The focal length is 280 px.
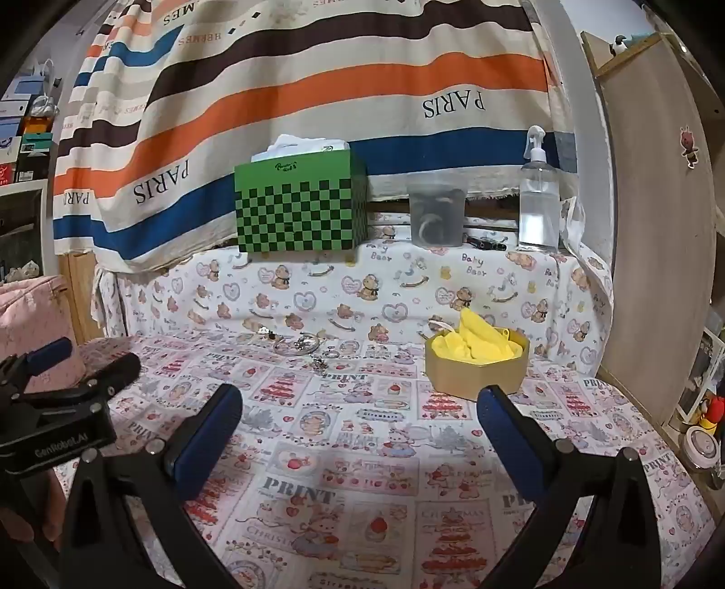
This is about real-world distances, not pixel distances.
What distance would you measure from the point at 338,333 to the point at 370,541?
0.31m

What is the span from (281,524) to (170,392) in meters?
0.22

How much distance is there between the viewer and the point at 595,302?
32.8 centimetres

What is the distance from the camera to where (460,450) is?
198 millimetres

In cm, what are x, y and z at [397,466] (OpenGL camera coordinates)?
(2.8, -12.4, -18.8)

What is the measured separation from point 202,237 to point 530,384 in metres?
0.54

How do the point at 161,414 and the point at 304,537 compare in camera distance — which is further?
the point at 161,414

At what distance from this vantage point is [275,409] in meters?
0.26

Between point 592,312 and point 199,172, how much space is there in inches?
26.75

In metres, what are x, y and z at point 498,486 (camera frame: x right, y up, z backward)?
(0.103, -0.135, -0.157)

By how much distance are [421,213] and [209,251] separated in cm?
35.3

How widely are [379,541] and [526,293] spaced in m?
0.35

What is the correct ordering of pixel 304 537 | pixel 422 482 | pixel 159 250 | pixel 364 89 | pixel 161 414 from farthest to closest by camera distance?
pixel 159 250
pixel 364 89
pixel 161 414
pixel 422 482
pixel 304 537

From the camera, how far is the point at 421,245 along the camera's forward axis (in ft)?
1.23

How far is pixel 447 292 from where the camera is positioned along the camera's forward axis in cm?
37.5

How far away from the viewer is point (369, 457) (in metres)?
0.20

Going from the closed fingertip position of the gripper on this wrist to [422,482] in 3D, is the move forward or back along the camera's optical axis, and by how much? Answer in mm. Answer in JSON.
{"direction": "forward", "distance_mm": 42}

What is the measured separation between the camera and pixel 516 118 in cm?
33.1

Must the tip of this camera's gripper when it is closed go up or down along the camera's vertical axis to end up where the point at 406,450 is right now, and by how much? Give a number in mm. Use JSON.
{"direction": "down", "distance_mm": 82}

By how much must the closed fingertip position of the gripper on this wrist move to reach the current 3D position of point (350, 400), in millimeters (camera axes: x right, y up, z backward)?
(-12, -61, -144)

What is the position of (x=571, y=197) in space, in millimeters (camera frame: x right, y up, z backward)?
(335, 172, -323)

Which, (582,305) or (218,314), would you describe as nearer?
(582,305)

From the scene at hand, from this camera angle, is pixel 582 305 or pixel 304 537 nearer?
pixel 304 537

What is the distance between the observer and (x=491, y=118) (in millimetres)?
334

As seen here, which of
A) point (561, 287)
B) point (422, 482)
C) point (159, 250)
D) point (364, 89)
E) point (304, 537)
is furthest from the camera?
point (159, 250)

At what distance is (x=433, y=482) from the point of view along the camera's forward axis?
6.72 inches

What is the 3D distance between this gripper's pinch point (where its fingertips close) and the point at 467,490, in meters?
0.13
